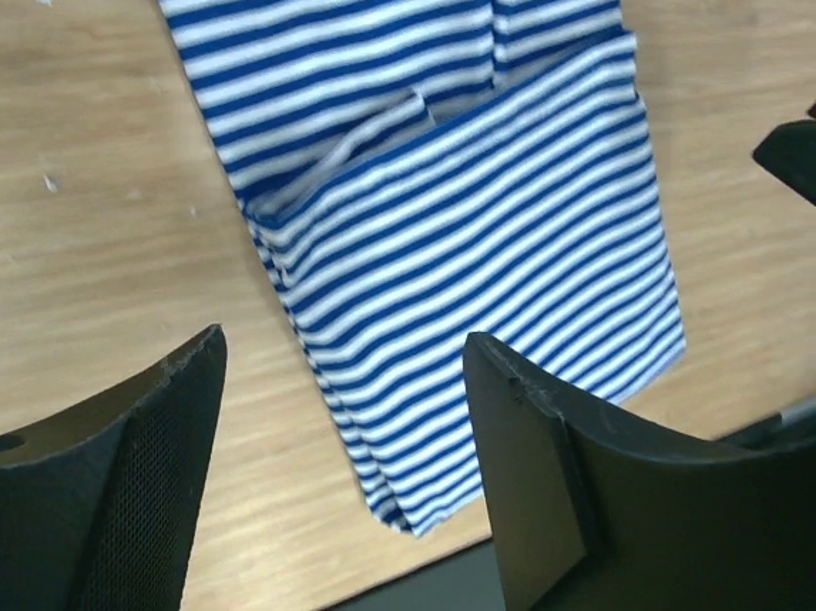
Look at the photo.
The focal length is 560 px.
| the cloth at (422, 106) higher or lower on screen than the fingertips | higher |
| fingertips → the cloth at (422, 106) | 0.10 m |
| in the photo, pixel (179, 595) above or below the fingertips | below |
